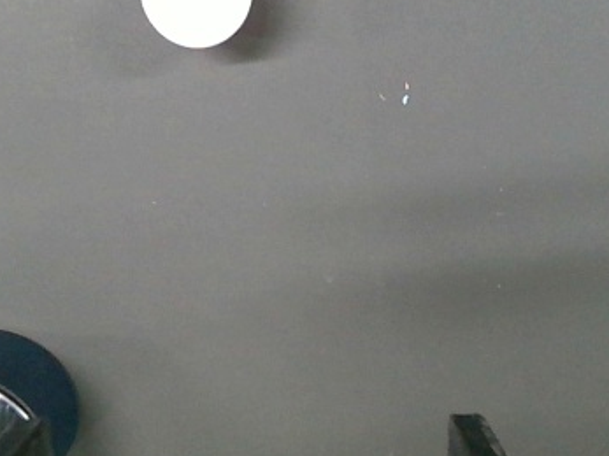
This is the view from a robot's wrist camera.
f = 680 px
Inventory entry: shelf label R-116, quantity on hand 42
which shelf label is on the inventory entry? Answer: R-116
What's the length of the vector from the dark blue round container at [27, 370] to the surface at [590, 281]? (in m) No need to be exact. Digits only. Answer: 0.49
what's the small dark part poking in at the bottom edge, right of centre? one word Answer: Gripper
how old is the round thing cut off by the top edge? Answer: Can't tell its age from the photo.
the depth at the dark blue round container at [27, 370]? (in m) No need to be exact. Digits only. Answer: 0.58
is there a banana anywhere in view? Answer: No, no banana
